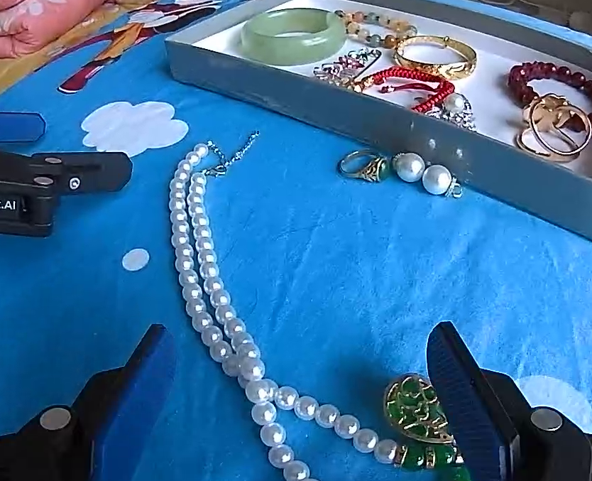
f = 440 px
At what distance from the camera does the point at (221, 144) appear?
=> 234 millimeters
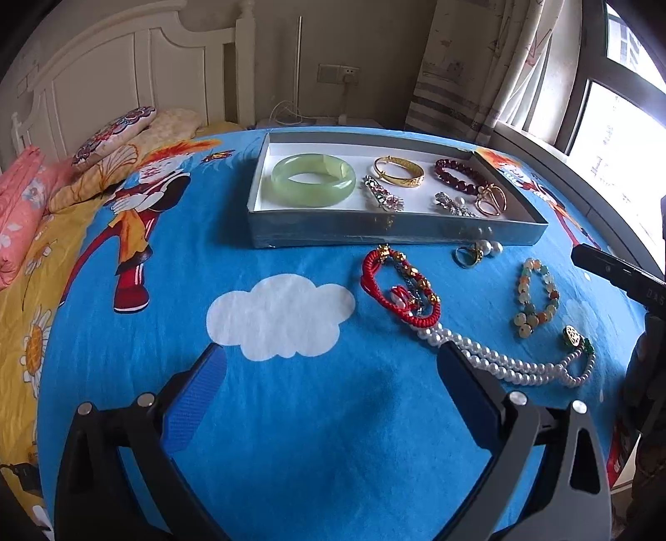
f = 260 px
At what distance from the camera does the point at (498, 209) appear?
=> 247 millimeters
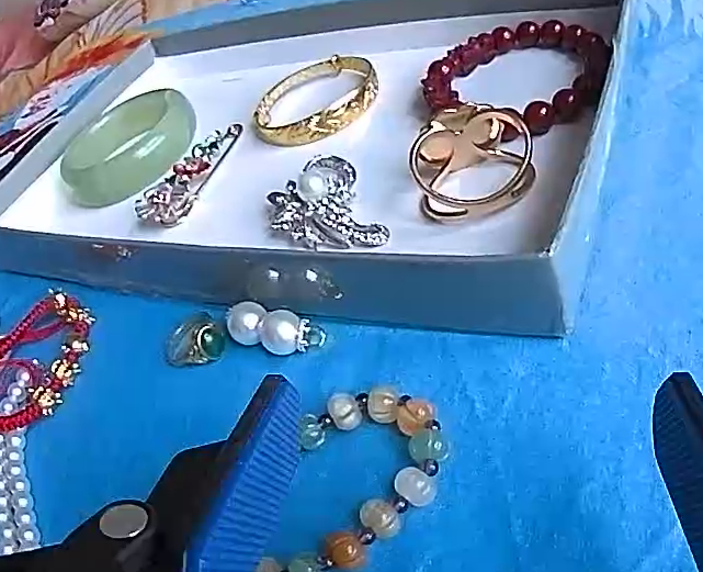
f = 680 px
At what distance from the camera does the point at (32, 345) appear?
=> 261 millimeters
